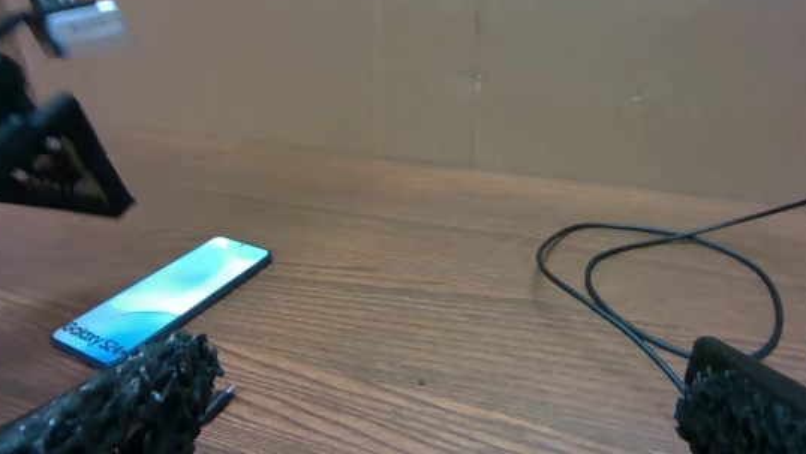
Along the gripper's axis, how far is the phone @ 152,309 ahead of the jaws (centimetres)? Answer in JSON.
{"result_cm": 23.2}
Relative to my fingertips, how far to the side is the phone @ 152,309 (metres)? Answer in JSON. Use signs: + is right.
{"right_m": -0.239}
